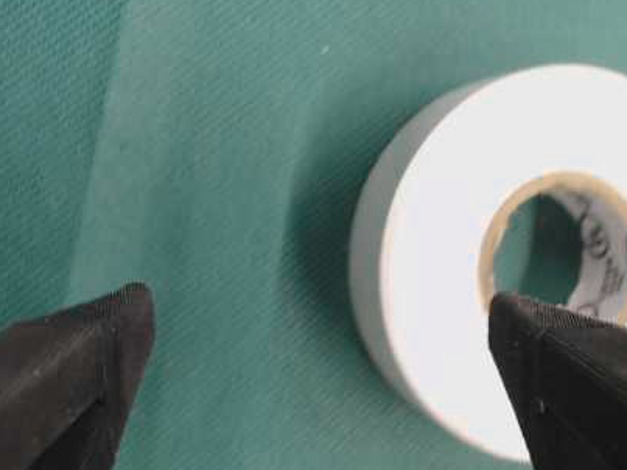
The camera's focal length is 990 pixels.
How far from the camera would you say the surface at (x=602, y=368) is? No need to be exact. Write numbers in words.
Four inches.
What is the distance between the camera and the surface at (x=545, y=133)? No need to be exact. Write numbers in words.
Seven inches.
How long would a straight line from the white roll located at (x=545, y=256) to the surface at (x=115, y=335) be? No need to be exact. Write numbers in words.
Four inches.
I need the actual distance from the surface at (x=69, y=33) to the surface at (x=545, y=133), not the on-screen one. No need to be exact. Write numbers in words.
Four inches.
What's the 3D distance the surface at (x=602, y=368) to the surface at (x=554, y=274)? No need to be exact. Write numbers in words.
Four inches.
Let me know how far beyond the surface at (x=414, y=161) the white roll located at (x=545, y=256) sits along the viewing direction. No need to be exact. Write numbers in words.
One inch.
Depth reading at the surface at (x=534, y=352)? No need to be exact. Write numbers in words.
Five inches.
